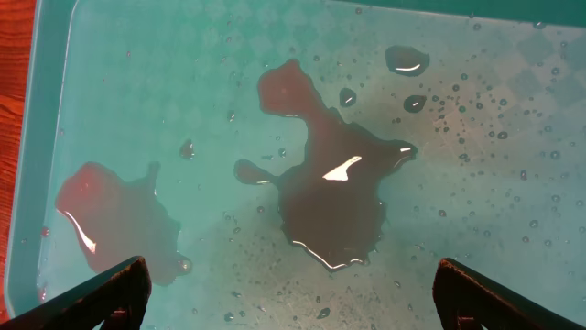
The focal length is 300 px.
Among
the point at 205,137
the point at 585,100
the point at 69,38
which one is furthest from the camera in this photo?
the point at 69,38

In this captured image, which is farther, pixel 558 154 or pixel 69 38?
pixel 69 38

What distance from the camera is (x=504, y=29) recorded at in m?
0.147

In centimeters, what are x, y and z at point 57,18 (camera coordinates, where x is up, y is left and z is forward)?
(10.7, 17.2, 21.7)

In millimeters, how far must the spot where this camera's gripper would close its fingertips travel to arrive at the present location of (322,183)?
86

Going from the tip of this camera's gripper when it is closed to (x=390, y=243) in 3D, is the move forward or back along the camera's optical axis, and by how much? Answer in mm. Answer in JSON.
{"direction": "forward", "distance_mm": 71}

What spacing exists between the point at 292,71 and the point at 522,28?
118 mm

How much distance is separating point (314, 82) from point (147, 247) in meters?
0.163

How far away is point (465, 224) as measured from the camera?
6.10 inches

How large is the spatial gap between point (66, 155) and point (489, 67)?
29.1cm

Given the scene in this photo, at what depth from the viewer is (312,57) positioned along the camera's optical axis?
17.4cm

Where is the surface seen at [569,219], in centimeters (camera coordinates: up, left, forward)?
(-2.7, -13.5, 14.2)

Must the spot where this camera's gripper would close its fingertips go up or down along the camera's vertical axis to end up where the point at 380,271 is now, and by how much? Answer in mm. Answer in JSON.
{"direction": "down", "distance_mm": 26}

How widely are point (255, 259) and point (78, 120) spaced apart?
173 mm

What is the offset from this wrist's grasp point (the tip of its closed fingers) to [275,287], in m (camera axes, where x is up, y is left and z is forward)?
(-0.043, 0.009, 0.091)

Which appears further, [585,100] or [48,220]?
[48,220]

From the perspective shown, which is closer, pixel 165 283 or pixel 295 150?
pixel 295 150

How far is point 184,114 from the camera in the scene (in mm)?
199

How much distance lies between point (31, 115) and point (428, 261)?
28.9 centimetres

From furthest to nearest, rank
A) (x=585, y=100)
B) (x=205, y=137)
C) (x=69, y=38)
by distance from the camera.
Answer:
(x=69, y=38) > (x=205, y=137) > (x=585, y=100)

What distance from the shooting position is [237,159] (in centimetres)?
18.9

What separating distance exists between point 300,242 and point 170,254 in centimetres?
9.5

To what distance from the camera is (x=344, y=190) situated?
17.2 centimetres

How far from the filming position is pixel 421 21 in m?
0.157

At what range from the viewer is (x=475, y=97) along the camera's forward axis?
5.96 inches

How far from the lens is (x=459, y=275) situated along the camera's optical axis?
0.265 ft

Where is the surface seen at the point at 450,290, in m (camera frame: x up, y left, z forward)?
(-0.037, -0.046, 0.086)
